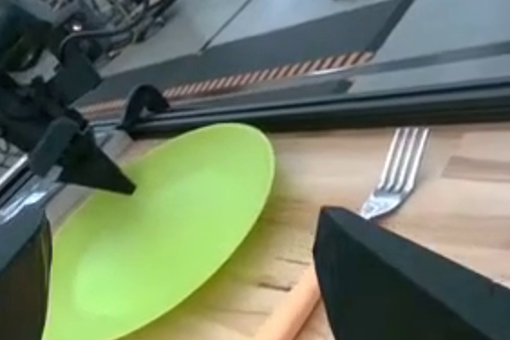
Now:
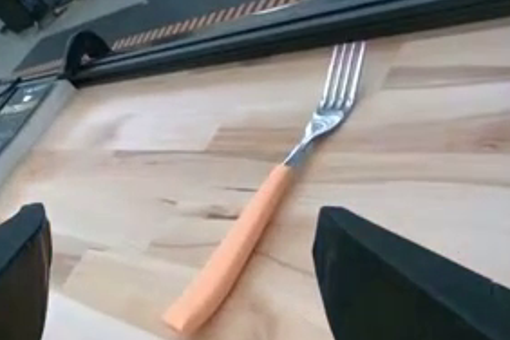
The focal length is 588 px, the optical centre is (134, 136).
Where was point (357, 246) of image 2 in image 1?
on the gripper
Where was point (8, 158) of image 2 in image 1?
[62, 201]
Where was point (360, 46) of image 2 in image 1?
[422, 132]
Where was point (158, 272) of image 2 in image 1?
[206, 334]
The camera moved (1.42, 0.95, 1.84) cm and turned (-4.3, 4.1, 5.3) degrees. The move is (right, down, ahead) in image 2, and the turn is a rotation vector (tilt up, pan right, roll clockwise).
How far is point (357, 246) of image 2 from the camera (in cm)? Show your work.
Same point in image 1: it moves with the camera, so can't triangulate
Depth by eye ≈ 9.1 cm
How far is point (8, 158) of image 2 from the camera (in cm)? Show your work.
Same point in image 1: (62, 201)
Lens distortion: small
Corrected for the turn = (62, 201) rotated by (4.3, -4.1, -5.3) degrees = (24, 165)
Parallax in x = 24 − 8 = 16 px
Pixels from centre = 24 − 134 = -110 px
Depth = (focal length × move right − pixels from centre × move ahead) ÷ parallax = (588 × 1.42 − (-110) × 1.84) ÷ 16 = (834.96 − (-202.4)) ÷ 16 = 1037.36 ÷ 16 = 64.8 cm
